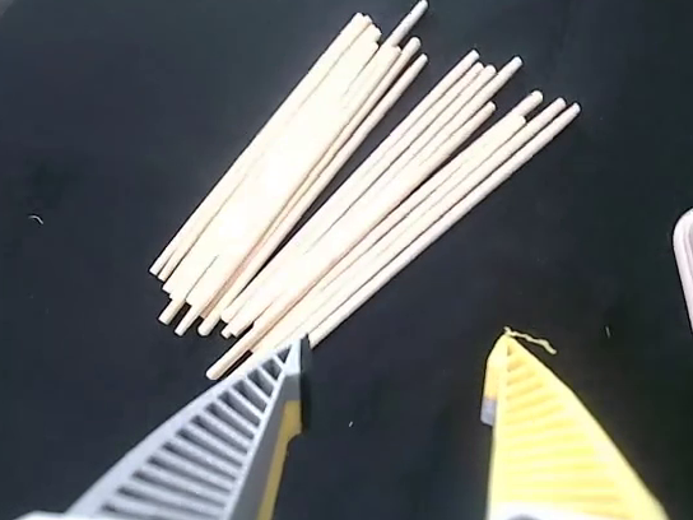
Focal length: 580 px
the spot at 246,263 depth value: 26.3 cm
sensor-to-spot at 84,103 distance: 32.0 cm
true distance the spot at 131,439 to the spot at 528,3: 27.4 cm
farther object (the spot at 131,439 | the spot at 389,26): The spot at 389,26
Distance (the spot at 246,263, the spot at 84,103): 14.5 cm
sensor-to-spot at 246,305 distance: 25.6 cm
